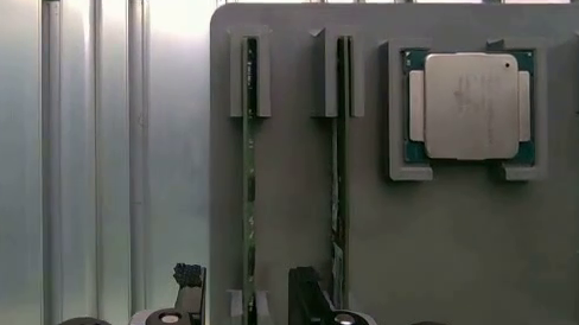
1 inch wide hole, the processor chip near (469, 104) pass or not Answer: no
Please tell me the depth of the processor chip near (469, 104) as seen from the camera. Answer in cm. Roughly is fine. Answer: 19 centimetres
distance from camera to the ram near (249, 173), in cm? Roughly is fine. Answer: 19 centimetres
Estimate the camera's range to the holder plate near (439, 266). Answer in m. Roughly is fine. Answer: 0.20 metres
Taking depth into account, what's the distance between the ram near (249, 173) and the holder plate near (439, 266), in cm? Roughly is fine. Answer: 9 centimetres
